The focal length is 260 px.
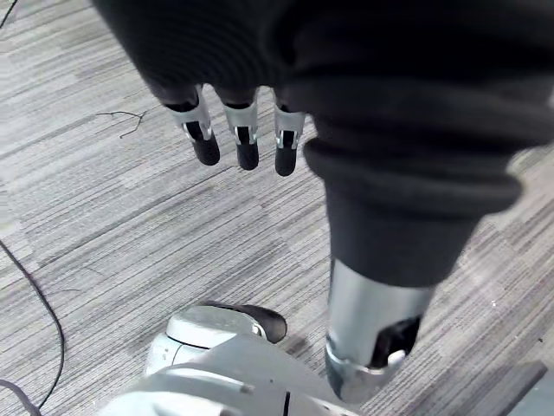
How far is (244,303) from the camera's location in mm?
519

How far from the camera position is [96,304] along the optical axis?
1.611 feet

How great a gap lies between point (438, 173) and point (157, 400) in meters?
0.195

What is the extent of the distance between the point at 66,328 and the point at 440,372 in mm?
721

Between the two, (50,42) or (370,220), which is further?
(50,42)

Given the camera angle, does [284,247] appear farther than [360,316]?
Yes

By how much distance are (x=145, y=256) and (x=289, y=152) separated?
0.458 metres

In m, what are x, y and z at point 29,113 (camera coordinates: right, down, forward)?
(-0.560, -0.229, 0.573)

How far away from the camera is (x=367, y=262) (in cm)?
6.8

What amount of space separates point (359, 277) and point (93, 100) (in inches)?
29.43

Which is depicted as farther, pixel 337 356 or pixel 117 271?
pixel 117 271

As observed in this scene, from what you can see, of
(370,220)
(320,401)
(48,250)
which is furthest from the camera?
(48,250)

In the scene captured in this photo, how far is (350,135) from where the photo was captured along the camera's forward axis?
0.176ft

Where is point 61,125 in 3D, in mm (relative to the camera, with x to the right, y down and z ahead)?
(-485, -201, 572)

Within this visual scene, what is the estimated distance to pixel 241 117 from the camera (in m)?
0.157

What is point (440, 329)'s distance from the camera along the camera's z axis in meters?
0.547

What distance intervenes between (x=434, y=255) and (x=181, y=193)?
56.1cm

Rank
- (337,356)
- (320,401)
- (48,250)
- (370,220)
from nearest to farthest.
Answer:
(370,220), (337,356), (320,401), (48,250)

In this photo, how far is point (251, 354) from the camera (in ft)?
0.748

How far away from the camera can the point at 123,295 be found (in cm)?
50.0

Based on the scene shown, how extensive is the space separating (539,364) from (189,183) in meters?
0.845

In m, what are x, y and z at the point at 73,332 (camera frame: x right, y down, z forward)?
(-0.383, 0.210, 0.476)

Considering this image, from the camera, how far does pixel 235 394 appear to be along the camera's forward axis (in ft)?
0.555
